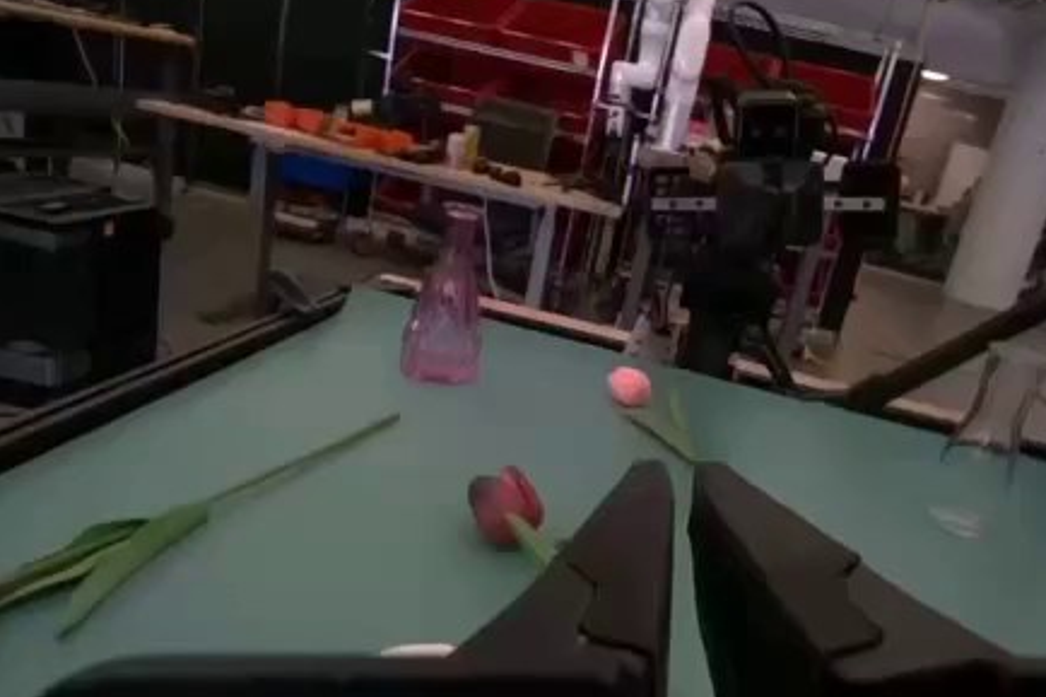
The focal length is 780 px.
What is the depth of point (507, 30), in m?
4.04
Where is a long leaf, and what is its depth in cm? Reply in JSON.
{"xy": [186, 517], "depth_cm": 39.3}
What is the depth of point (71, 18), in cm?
320.5
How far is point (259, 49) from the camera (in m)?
4.63
